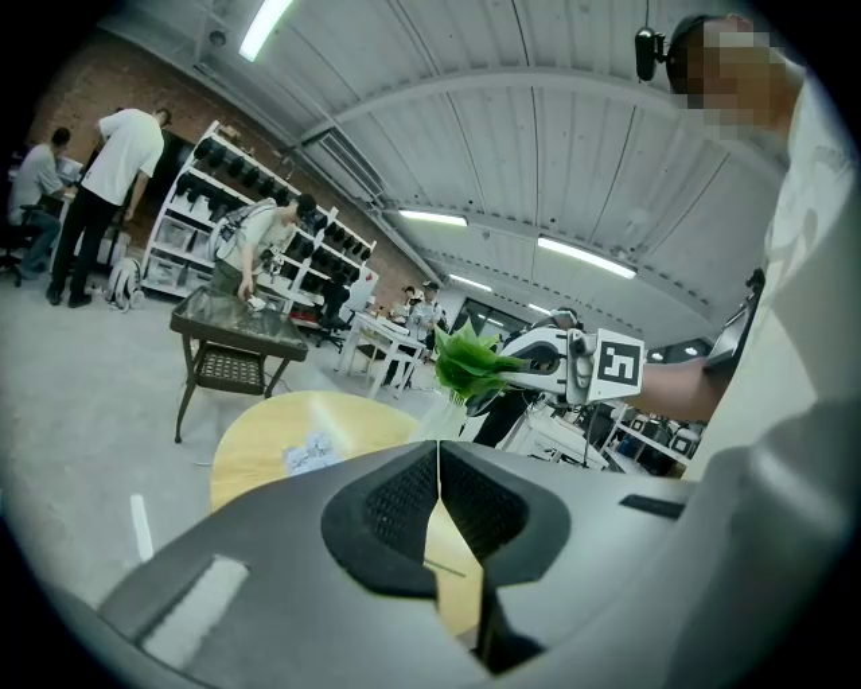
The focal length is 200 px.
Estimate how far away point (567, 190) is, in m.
1.568
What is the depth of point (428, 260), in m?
4.901
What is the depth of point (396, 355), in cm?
221.0
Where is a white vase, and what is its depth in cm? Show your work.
Location: (444, 421)
Opposite edges: (425, 414), (459, 434)
Apparent size = √((459 − 425)² + (434 − 414)²) = 39 px
True size ≈ 6.2 cm
Depth = focal length × true size ÷ apparent size = 200 × 6.2 ÷ 39 = 31.8 cm
